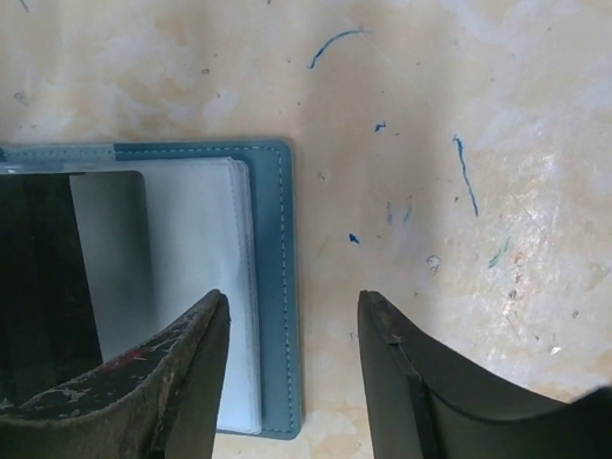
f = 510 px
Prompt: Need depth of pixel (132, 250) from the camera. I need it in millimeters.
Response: 160 millimeters.

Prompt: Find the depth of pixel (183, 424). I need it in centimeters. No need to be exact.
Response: The camera is 9 centimeters from pixel (183, 424).

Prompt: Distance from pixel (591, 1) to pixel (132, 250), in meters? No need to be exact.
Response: 0.15 meters or so.

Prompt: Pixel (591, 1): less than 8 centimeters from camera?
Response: no

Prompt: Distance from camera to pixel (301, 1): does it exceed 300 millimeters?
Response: no

